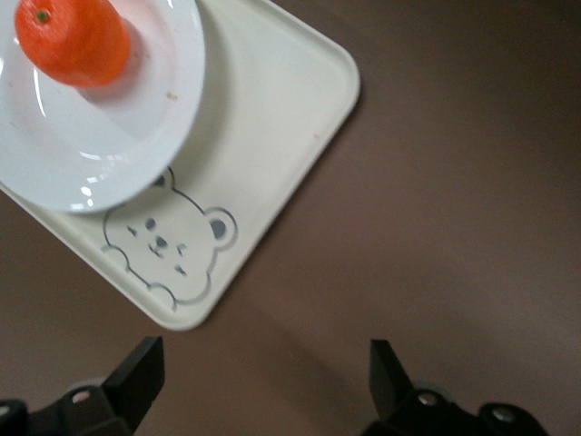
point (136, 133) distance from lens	29.6 centimetres
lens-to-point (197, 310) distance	29.7 centimetres
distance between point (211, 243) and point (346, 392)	16.2 centimetres
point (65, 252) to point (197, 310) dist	14.1 centimetres
